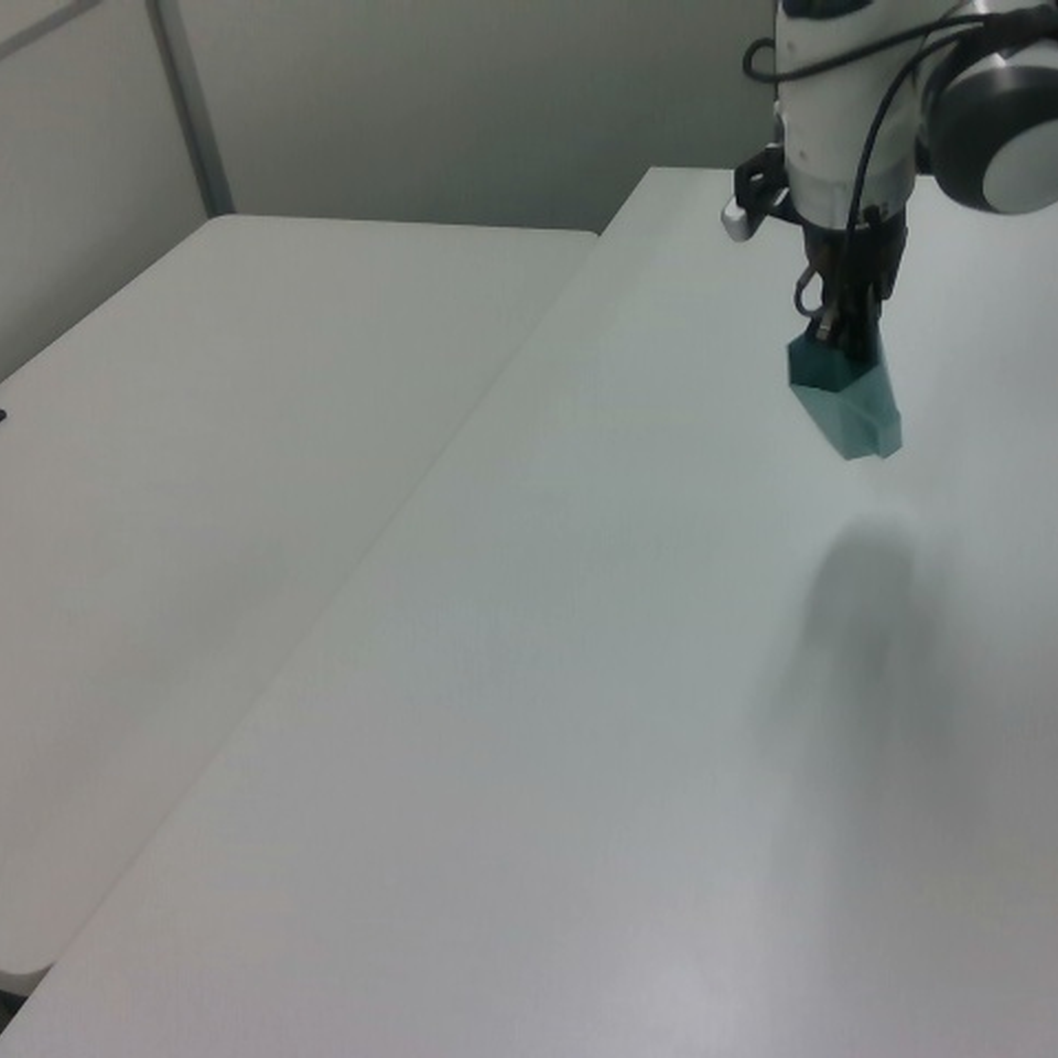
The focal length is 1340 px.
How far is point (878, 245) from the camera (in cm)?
96.5
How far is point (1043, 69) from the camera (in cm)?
78.3
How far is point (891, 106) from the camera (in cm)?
86.2
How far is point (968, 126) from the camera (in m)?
0.791
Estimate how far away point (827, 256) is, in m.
0.980
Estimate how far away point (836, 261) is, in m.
0.980
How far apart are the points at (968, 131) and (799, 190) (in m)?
0.165
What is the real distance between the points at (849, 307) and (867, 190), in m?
0.129
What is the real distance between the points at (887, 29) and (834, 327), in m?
0.257
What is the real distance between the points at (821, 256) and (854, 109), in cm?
14.8
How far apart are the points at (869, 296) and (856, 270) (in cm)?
4.9
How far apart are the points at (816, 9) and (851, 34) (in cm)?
2.6
